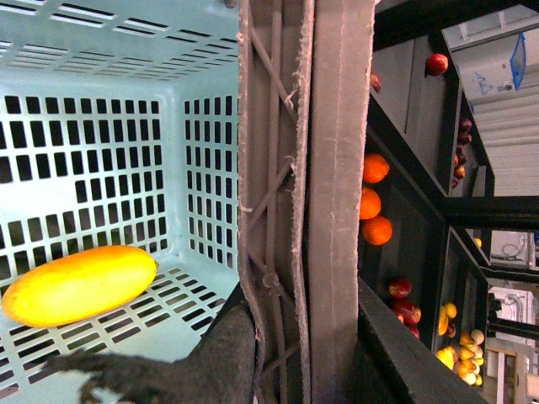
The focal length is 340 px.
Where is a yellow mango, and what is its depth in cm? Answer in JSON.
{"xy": [80, 284], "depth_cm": 28.2}
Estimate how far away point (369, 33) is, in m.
0.070
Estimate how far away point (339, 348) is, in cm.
7.6
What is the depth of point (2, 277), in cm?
29.2
